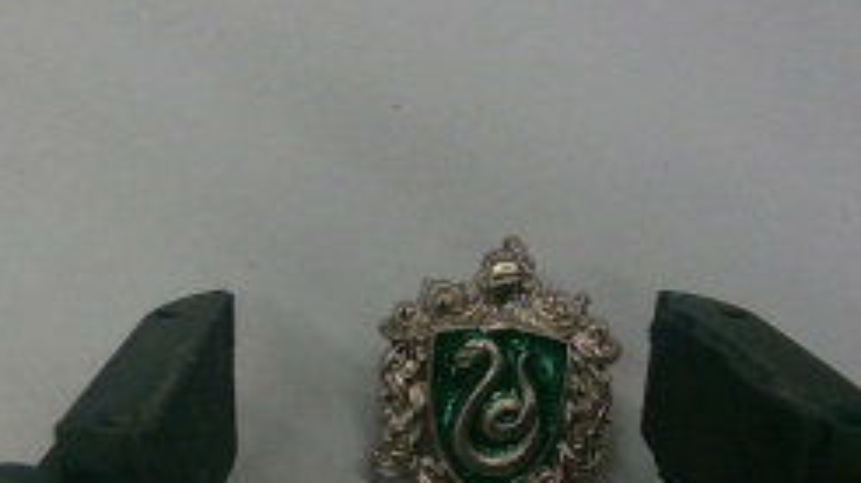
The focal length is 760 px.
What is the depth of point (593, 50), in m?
0.138
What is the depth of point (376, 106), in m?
0.132
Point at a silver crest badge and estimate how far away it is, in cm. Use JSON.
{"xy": [495, 397], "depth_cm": 10.4}
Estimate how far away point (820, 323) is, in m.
0.120
